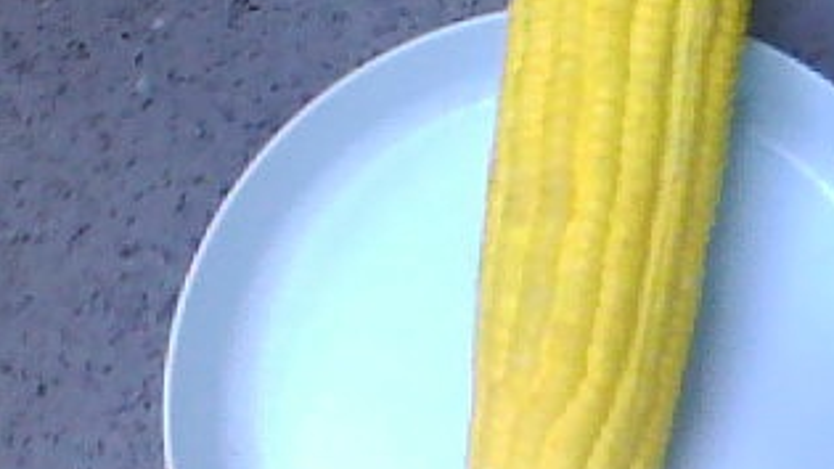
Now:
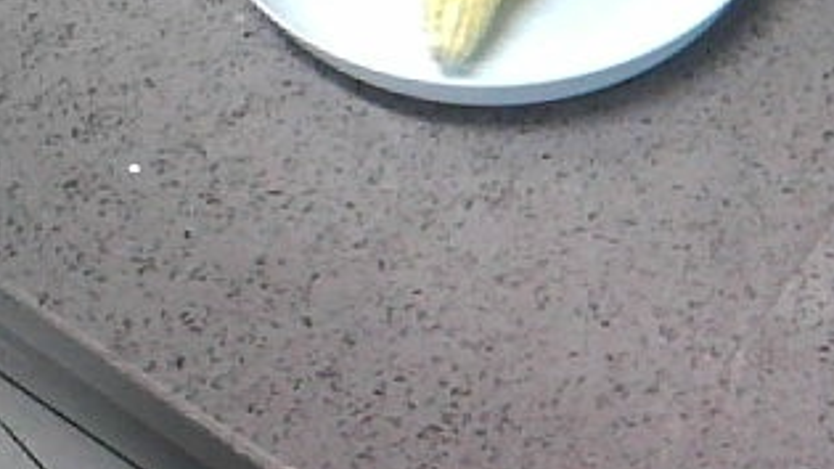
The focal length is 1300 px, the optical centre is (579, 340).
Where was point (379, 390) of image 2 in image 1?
out of view
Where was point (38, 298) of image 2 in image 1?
out of view
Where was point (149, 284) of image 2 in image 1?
out of view
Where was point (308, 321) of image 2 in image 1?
out of view
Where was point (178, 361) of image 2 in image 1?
out of view
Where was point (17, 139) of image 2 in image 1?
out of view
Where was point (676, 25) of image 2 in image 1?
out of view
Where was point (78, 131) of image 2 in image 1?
out of view
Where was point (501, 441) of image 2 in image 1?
out of view
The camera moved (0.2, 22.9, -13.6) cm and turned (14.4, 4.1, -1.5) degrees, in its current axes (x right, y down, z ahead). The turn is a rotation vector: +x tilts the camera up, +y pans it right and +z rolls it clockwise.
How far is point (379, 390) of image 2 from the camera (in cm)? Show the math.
In image 1: out of view, so can't triangulate
Depth ≈ 34.4 cm
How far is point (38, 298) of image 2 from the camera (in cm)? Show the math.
In image 1: out of view, so can't triangulate
Depth ≈ 35.6 cm
